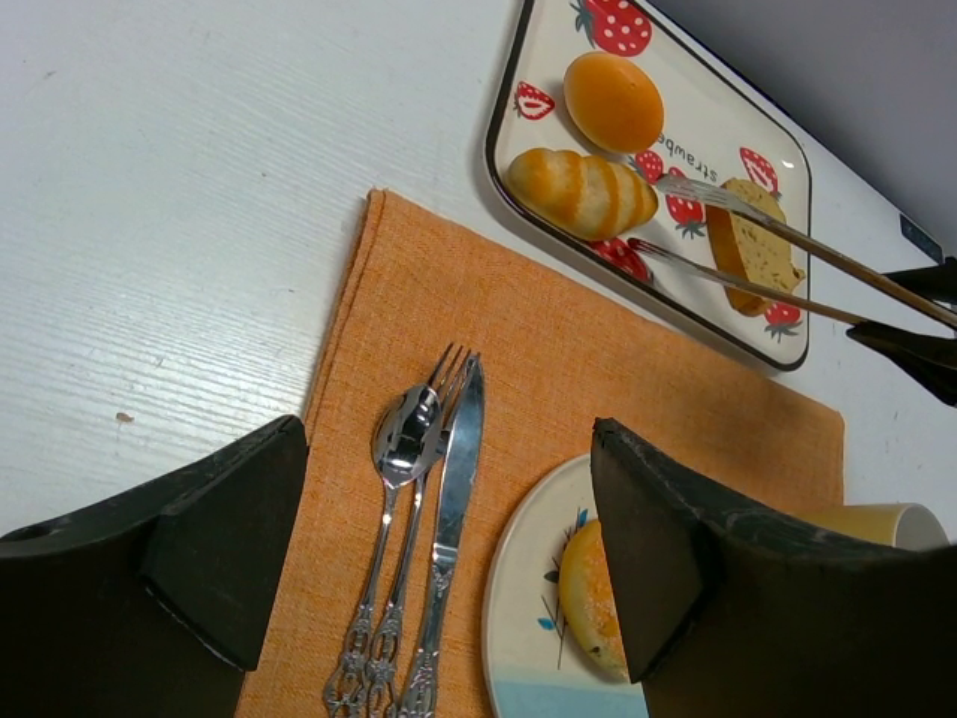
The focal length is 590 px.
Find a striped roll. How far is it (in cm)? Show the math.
Position in the image: (580, 192)
Endpoints: (562, 229), (599, 155)
Size in pixels = sqrt((599 - 562)^2 + (229 - 155)^2) = 83 px
Physical size ≈ 5.8 cm
Depth = focal length * physical size / size in pixels = 590 * 5.8 / 83 = 41.2 cm
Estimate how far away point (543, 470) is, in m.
0.36
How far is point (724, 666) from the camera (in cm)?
7.3
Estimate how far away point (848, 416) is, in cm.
56.6
